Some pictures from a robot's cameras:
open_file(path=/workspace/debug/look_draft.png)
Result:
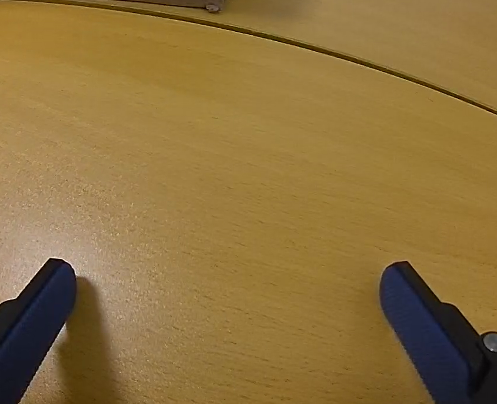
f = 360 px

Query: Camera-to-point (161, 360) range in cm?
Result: Approx. 10.6 cm.
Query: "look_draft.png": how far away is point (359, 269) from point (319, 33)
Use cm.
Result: Approx. 13.7 cm.
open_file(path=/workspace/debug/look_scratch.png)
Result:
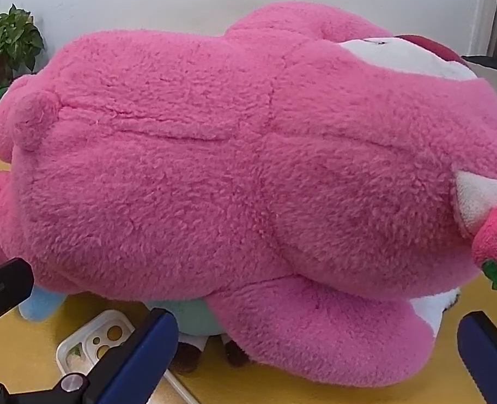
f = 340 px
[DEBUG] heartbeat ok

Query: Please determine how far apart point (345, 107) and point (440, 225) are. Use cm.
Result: Approx. 5.5 cm.
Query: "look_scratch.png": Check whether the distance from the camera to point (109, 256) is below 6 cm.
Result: Nope.
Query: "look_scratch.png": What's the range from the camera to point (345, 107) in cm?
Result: Approx. 11.5 cm.
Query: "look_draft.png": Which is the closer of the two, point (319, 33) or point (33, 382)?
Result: Point (33, 382).
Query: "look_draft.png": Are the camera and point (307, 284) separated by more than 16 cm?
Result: Nope.
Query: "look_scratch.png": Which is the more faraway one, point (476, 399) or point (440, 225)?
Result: Point (476, 399).
